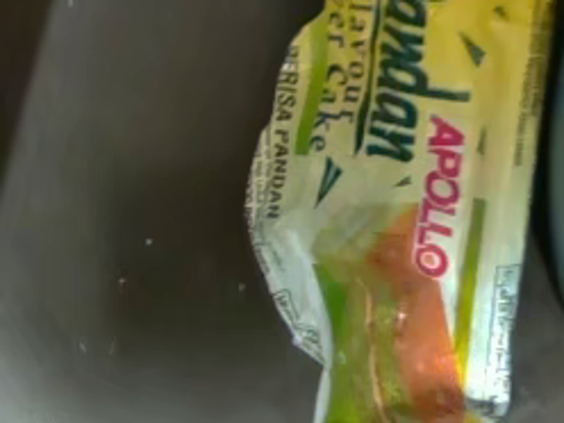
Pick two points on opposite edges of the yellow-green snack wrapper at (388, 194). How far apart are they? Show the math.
Physical size ~ 5.3 cm
Edge pixels: (248, 193), (528, 196)
Size in the image = sqrt((528 - 248)**2 + (196 - 193)**2) = 280 px
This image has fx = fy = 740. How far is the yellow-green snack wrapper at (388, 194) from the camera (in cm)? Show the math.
Distance = focal length * physical size / size in the image = 740 * 5.3 / 280 = 14.0 cm
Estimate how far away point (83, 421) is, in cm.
13.7
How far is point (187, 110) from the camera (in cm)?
13.9
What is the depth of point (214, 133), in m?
0.141
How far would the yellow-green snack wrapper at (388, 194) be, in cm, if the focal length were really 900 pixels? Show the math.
Distance = focal length * physical size / size in the image = 900 * 5.3 / 280 = 17.0 cm
